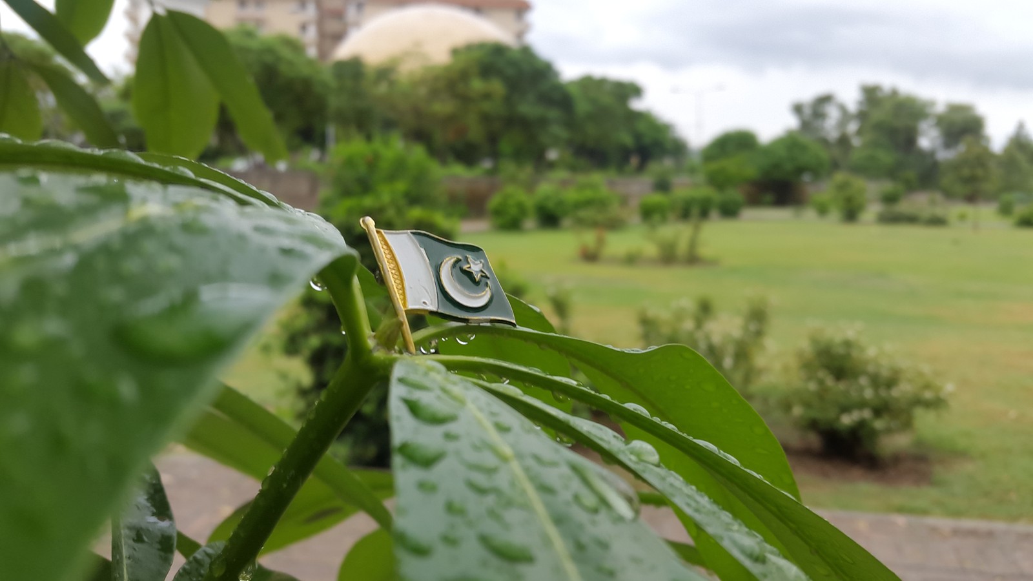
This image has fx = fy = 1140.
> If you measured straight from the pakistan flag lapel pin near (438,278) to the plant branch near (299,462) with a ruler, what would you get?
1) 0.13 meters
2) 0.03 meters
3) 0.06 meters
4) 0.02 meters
2) 0.03 meters
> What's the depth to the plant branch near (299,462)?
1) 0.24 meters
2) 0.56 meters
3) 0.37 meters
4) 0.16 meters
4) 0.16 meters
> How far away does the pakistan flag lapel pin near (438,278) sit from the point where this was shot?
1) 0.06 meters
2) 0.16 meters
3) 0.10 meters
2) 0.16 meters
